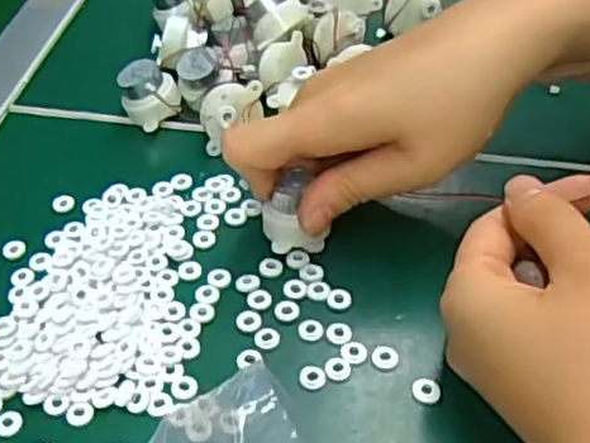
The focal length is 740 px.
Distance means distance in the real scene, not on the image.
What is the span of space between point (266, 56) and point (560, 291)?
0.228m

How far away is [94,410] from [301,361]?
0.287 feet

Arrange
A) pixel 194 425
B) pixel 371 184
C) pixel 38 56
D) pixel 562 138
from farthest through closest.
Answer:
1. pixel 38 56
2. pixel 562 138
3. pixel 371 184
4. pixel 194 425

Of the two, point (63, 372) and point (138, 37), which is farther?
point (138, 37)

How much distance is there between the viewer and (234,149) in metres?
0.310

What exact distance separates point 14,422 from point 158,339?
6.7 cm

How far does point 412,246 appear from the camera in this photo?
36.3cm

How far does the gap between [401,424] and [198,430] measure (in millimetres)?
79

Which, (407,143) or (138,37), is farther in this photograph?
(138,37)

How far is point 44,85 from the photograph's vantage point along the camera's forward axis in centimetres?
45.8

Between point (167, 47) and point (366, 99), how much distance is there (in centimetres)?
17.3

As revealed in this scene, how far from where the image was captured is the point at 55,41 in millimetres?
477

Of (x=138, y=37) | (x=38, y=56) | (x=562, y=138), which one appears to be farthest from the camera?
(x=138, y=37)

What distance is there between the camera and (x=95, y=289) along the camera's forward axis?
1.062 ft

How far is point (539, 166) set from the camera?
394mm

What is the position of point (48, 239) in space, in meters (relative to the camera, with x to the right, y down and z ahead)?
(-0.120, 0.009, 0.353)

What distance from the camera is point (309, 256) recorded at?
34.8 centimetres

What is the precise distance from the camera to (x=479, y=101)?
0.303 m

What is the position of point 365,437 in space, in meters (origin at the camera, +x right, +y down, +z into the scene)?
(0.027, 0.083, 0.289)

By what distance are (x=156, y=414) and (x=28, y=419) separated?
5.1 centimetres

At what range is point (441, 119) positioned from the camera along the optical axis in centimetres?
30.3

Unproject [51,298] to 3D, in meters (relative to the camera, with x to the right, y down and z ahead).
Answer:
(-0.108, 0.034, 0.320)

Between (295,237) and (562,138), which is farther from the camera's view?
(562,138)
